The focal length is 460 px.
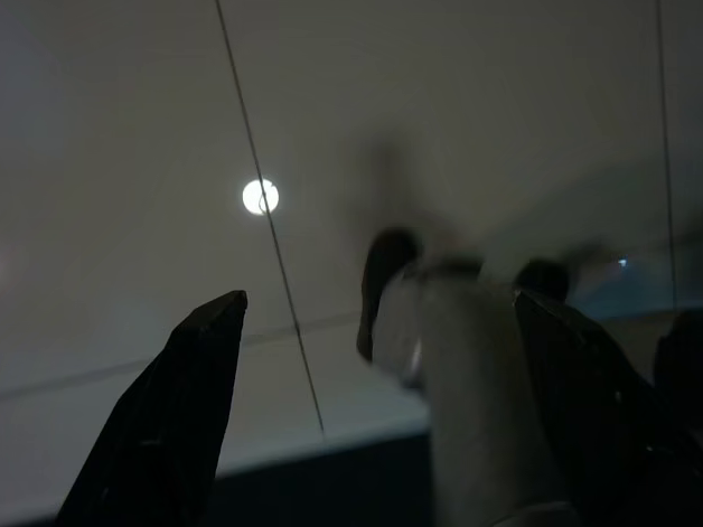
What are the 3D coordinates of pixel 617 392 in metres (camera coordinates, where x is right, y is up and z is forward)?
(0.044, -0.021, 0.074)

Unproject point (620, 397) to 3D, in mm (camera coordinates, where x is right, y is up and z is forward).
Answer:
(44, -22, 73)

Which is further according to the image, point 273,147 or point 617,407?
point 273,147

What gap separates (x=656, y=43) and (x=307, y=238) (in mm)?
546

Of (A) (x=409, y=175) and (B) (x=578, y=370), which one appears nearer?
(B) (x=578, y=370)

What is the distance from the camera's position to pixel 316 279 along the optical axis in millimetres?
607

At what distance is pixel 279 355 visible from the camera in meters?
0.615

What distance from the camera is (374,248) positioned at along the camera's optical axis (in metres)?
0.608

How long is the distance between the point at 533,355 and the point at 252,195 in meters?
0.516

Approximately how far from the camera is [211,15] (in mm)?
538

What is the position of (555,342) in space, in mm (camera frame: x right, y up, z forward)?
(41, -16, 92)

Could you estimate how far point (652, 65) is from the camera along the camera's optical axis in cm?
62.1

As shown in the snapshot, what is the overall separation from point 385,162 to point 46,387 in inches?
20.83

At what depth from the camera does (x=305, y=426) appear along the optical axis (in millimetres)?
630

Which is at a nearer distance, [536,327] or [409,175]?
[536,327]

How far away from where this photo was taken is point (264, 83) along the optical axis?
0.559 meters

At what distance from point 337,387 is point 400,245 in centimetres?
21.4

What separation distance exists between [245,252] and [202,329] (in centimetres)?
51.5

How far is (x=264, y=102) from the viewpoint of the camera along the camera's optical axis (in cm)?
56.2

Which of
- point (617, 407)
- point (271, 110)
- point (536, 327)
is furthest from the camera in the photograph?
point (271, 110)

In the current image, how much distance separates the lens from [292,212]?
58.9 centimetres

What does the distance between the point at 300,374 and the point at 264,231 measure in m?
0.200

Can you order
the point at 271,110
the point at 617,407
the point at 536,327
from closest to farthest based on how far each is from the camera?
the point at 617,407
the point at 536,327
the point at 271,110
